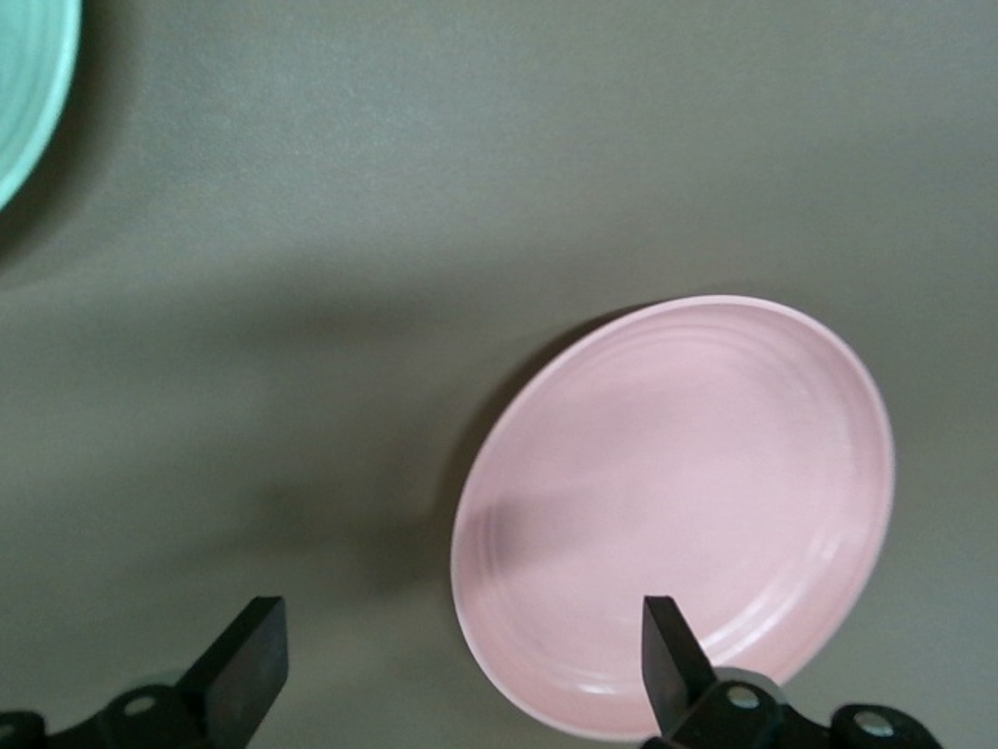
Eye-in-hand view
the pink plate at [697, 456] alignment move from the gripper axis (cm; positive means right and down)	[9.5, -2.0]
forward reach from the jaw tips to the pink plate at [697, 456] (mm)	103
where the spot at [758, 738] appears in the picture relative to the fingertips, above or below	below
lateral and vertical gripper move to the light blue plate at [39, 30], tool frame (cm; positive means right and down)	[-11.8, -15.8]
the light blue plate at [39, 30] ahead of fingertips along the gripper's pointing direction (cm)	1.6
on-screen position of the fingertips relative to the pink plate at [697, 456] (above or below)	below
